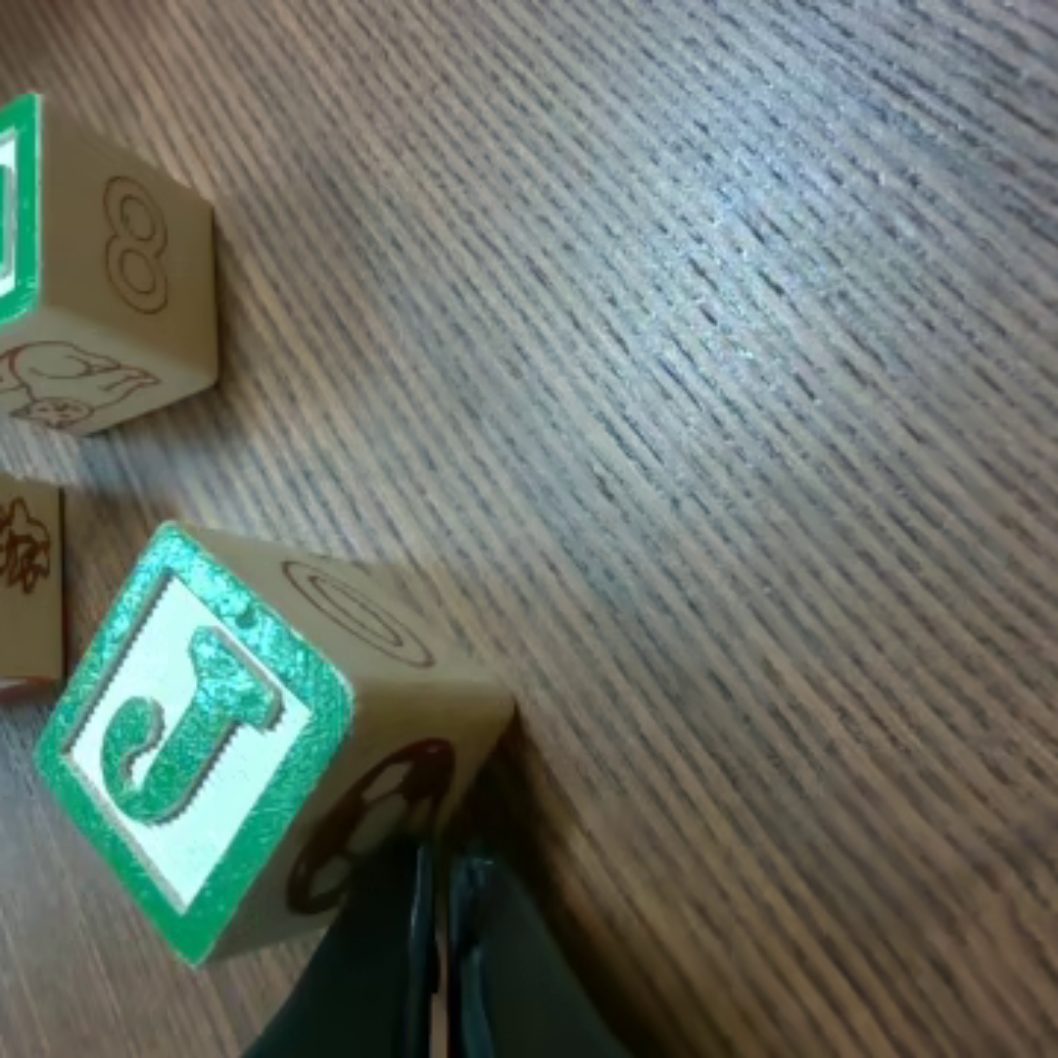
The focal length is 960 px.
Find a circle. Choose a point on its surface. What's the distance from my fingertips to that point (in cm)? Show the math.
Where the fingertips would meet: pixel (438, 876), depth: about 9.5 cm
Circle: pixel (348, 606), depth: about 9.3 cm
Ahead = object depth - fingertip depth = 9.3 - 9.5 = -0.2 cm
Right of the fingertips: about -0.9 cm
Down from the fingertips: about -2.7 cm
Total distance = sqrt(ahead^2 + right^2 + down^2) = sqrt((-0.2)^2 + (-0.9)^2 + (-2.7)^2) = 2.9 cm
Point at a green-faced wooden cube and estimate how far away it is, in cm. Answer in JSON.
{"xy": [54, 239], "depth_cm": 11.1}
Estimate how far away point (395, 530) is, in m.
0.114
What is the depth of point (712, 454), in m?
0.096
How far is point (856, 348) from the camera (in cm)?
9.1
